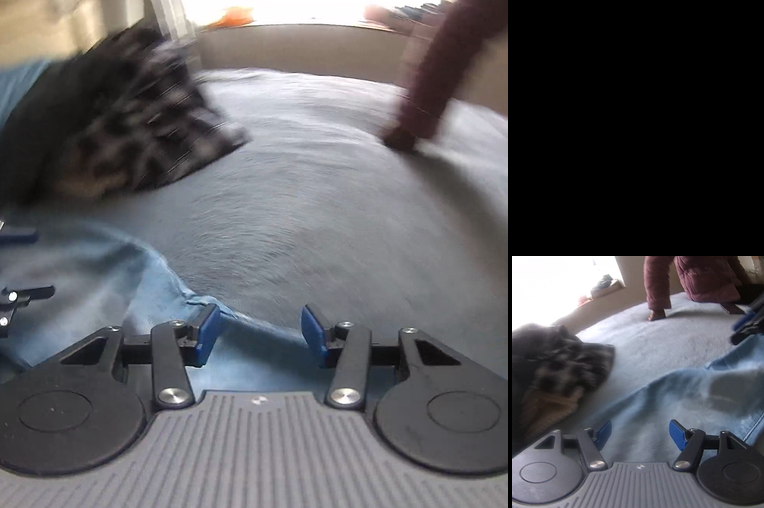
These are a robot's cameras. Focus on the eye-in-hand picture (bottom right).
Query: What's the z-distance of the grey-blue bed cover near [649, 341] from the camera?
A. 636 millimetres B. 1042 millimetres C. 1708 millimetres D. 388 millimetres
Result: D
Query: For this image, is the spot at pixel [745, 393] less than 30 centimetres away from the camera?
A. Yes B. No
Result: A
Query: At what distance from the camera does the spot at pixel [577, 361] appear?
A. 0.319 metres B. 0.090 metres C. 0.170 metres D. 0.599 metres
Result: A
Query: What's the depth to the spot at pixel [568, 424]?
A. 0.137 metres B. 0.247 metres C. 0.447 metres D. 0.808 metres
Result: B
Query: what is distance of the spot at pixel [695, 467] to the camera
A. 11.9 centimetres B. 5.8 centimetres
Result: B
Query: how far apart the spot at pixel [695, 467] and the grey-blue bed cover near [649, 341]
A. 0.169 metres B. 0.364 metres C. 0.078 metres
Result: B
